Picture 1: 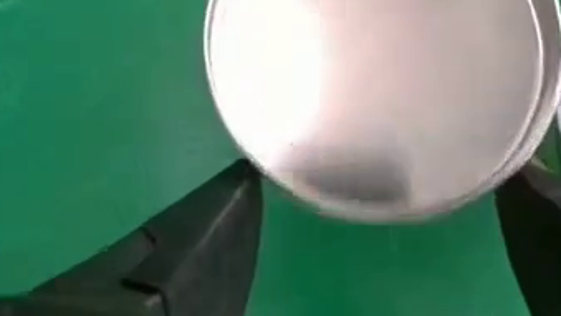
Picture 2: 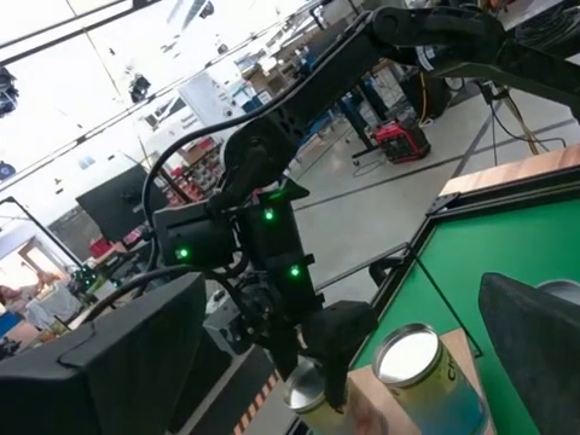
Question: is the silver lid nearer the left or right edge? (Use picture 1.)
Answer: Right

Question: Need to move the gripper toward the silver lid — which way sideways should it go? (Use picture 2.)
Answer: Right

